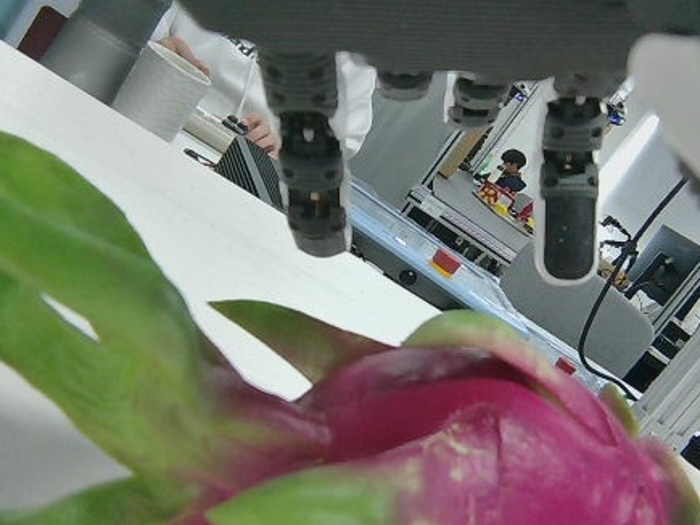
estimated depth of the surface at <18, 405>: 9 inches
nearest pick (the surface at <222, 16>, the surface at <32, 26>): the surface at <222, 16>
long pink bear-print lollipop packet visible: no
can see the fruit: yes
